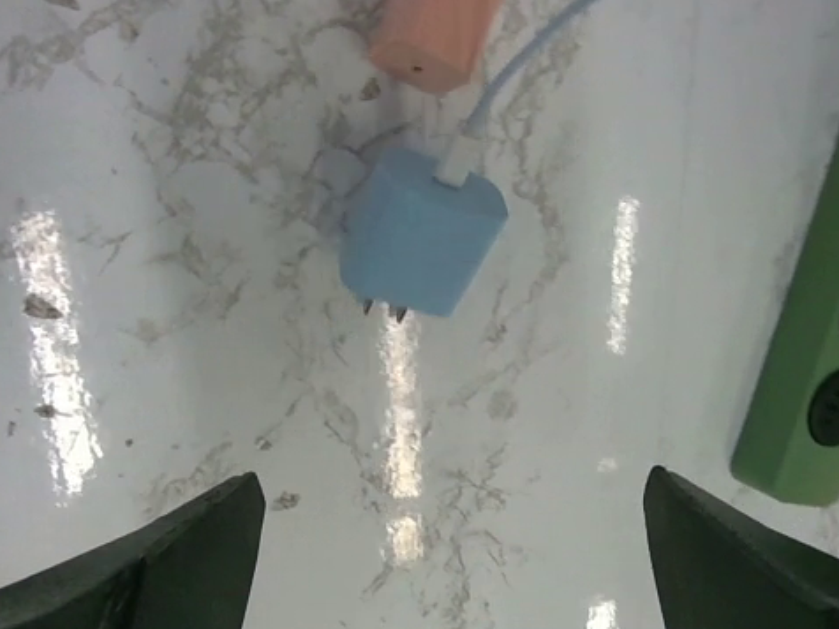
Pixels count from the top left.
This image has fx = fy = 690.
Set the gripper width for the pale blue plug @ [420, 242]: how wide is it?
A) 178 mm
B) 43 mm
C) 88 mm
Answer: B) 43 mm
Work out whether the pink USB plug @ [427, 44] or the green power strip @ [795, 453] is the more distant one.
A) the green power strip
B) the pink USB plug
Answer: A) the green power strip
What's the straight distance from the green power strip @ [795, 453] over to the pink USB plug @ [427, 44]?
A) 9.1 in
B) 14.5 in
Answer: A) 9.1 in
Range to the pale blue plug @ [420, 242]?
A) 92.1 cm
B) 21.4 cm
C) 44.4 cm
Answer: B) 21.4 cm
